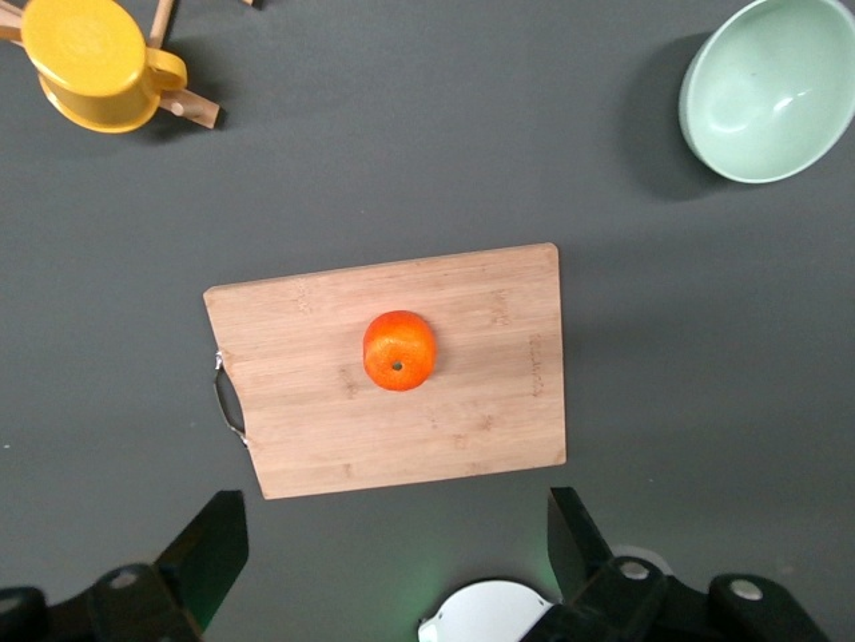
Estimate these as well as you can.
**Which way to the orange near (398, 344) from the tool tip, left or right?**
left

**What forward advance puts the fingertips level with the orange near (398, 344) in meters? Number only.**
0.277

